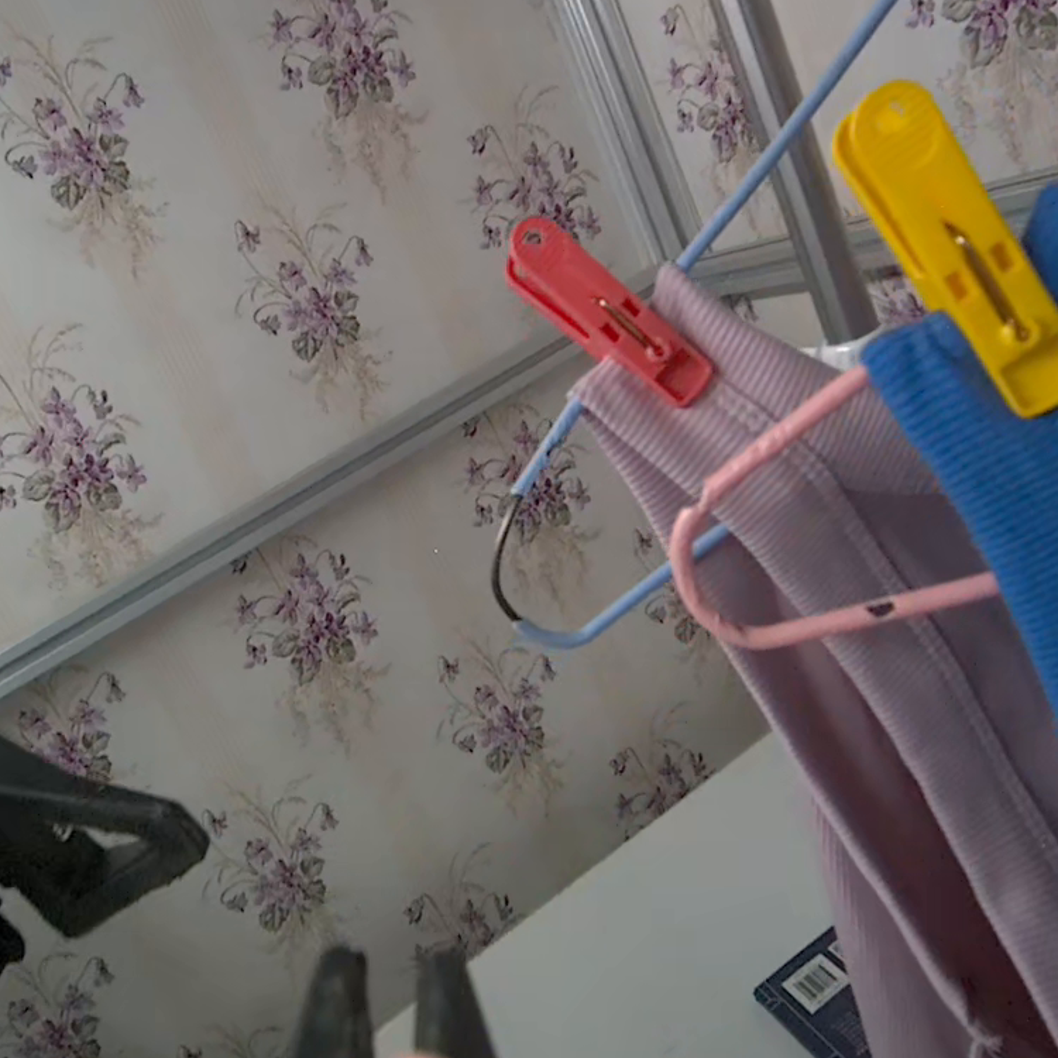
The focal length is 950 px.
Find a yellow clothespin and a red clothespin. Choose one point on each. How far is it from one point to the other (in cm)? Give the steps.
Yellow clothespin: at (903, 161), depth: about 15.3 cm
Red clothespin: at (555, 272), depth: about 22.2 cm
Gap in the image plane: about 4.4 cm
Depth gap = 22.2 - 15.3 = 6.9 cm
Distance = sqrt(gap in the image plane^2 + depth gap^2) = sqrt(4.4^2 + 6.9^2) = 8.2 cm
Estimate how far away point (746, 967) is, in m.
0.653
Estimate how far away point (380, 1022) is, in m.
0.842
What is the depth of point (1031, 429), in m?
0.156
